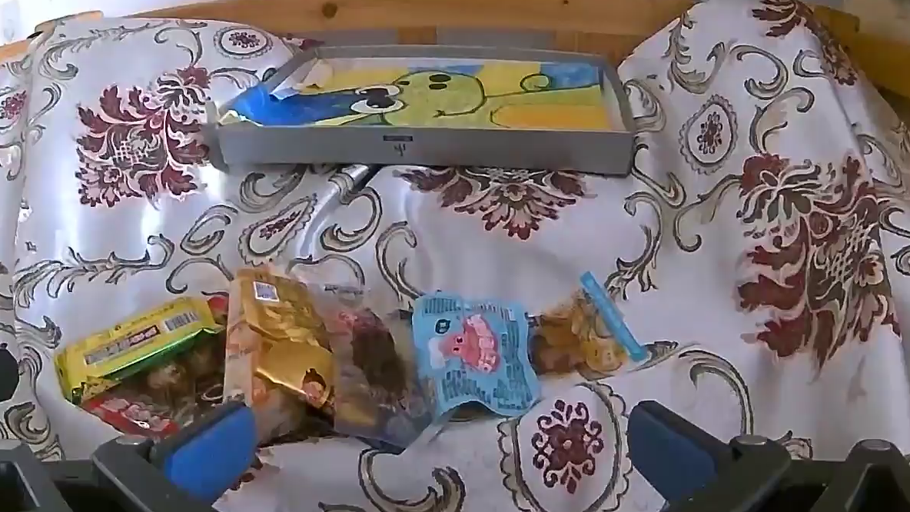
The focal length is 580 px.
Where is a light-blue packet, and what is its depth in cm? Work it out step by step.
Pixel: (471, 347)
Endpoints: (416, 354), (528, 354)
Apparent span = 528 − 416 = 112 px
True span ≈ 6.2 cm
Depth = focal length × true span / apparent span = 580 × 6.2 / 112 = 32.1 cm
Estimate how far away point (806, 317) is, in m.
0.272
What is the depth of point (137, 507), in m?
0.065
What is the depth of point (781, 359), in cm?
26.4
